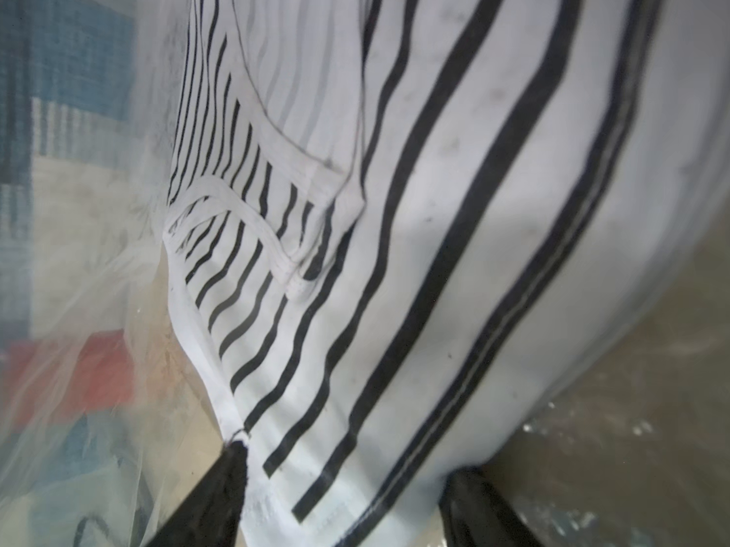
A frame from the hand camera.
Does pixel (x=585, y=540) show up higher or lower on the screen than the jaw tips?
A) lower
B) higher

A

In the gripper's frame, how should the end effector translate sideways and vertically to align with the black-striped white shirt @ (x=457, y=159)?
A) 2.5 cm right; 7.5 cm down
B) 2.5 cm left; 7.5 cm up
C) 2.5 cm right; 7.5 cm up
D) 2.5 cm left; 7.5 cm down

C

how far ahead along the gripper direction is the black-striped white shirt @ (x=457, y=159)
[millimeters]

14 mm

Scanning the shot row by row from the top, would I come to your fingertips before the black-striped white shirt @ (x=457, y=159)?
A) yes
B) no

B

